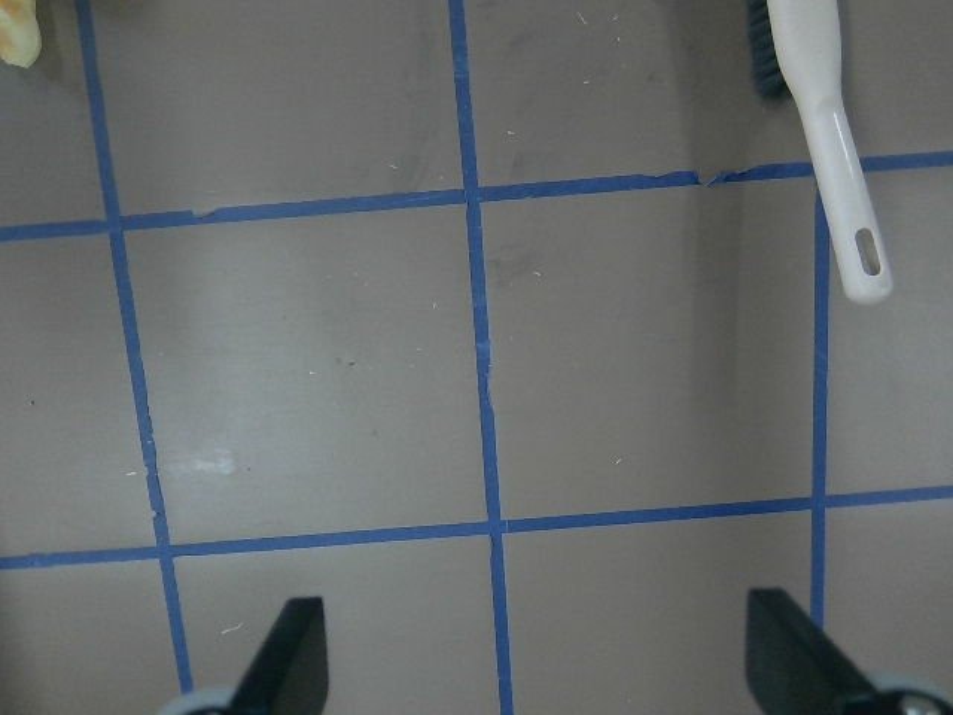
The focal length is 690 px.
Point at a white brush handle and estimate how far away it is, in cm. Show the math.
Position in the image: (855, 231)
Edge pixels: (821, 102), (872, 301)
Size in the image = sqrt((872 - 821)^2 + (301 - 102)^2) = 205 px
Real size: about 12.0 cm
Distance from the camera = focal length * real size / size in the image = 690 * 12.0 / 205 = 40.4 cm
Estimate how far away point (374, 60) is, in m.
0.453
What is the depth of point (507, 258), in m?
0.475
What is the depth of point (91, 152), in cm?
46.2
